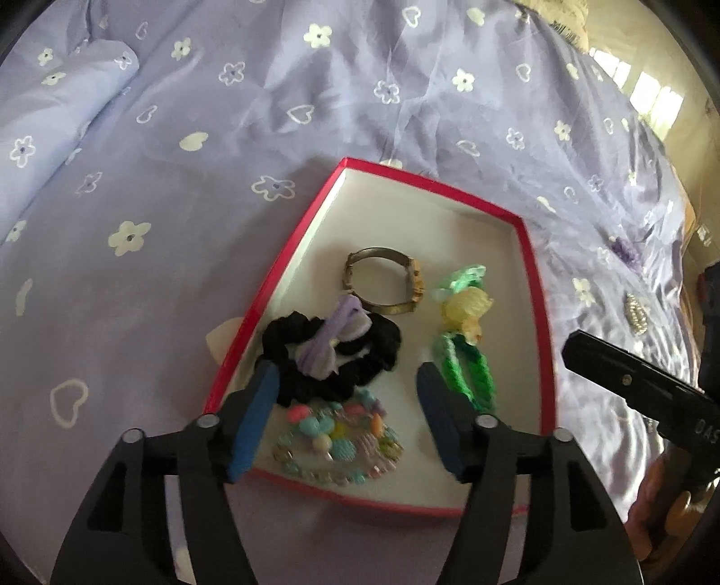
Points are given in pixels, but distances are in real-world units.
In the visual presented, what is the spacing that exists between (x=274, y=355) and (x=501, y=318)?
7.24 inches

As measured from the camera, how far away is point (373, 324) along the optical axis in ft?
0.571

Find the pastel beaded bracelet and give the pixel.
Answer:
[342, 441]

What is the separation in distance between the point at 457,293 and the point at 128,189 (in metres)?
0.333

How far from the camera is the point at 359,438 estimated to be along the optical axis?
136mm

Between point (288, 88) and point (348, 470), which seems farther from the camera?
point (288, 88)

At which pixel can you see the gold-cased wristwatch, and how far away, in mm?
(387, 284), 216 mm

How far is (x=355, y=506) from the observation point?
0.397ft

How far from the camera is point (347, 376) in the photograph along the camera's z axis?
0.153 m

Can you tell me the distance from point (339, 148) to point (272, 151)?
0.081m

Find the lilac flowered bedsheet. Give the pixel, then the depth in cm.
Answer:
(135, 279), 16.9 cm

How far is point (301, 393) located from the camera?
0.474 ft

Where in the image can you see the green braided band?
(468, 378)

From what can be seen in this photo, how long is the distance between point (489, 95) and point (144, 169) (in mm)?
532

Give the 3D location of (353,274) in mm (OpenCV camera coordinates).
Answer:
(4, -17, 216)

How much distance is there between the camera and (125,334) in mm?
146

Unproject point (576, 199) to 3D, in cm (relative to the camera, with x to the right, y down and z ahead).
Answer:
(43.6, -18.4, 37.0)

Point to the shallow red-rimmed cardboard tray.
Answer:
(311,216)

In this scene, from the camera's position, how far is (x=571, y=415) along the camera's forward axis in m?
0.161

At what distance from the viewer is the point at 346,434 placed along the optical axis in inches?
5.33

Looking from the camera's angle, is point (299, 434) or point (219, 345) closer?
point (299, 434)

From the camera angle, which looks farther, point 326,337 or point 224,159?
point 224,159

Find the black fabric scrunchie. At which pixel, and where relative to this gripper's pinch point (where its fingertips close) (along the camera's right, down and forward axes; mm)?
(384,342), offset (23, -7, 35)
